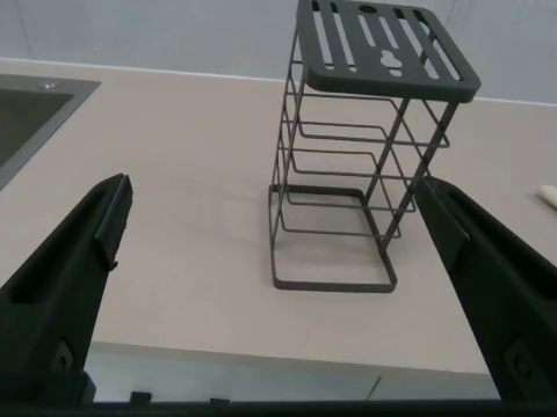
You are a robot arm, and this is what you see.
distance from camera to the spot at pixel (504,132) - 671 millimetres
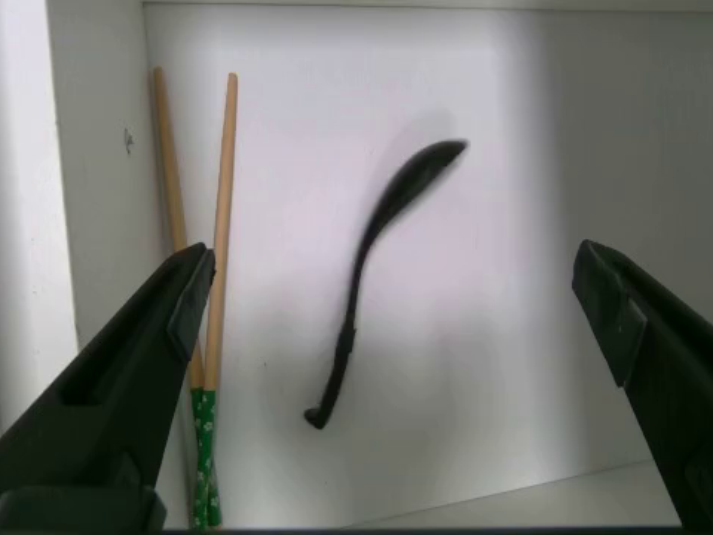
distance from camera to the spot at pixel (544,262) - 245 millimetres
